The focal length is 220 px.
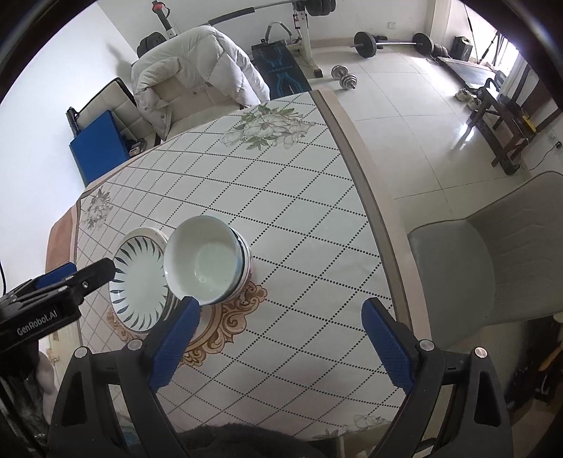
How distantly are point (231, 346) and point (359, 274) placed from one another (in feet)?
0.753

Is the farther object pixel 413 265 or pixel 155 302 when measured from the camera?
pixel 155 302

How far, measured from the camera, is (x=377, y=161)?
3.586 feet

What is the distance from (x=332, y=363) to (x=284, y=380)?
7.8 cm

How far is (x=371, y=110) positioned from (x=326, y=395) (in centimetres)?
155.2

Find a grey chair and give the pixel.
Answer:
(486, 268)

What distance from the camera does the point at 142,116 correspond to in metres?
0.799

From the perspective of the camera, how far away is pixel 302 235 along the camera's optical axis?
33.3cm

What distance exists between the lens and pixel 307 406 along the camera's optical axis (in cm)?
26.3

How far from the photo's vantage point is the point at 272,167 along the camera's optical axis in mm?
373

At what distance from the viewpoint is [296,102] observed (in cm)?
40.5

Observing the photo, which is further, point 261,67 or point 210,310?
point 261,67

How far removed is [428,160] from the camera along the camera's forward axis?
103.5 centimetres

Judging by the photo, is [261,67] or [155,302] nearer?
[155,302]

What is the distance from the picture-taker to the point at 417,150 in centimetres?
106.3

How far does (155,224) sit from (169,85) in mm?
759

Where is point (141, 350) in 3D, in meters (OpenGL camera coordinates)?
(-0.056, -0.044, -0.065)

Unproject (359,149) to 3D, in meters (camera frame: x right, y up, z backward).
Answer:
(0.143, 0.162, -0.350)
